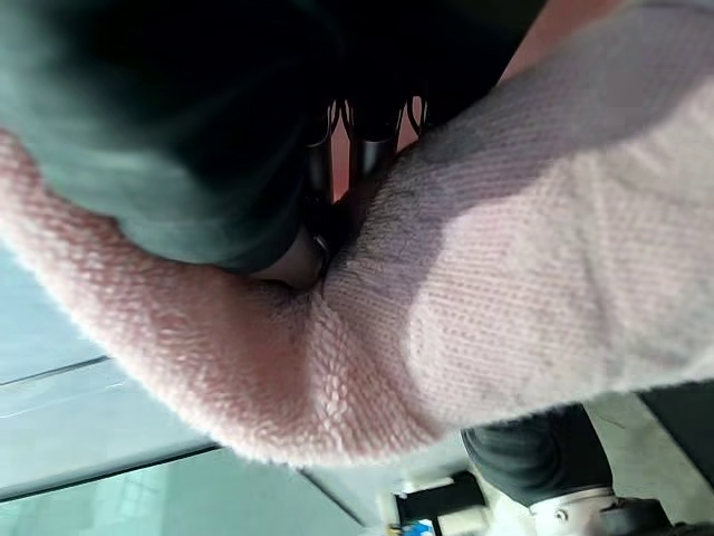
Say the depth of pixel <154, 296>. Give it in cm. 7
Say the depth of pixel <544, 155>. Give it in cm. 7
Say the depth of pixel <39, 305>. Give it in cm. 27
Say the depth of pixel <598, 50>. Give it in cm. 7
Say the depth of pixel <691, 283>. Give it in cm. 7
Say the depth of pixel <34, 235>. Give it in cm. 7
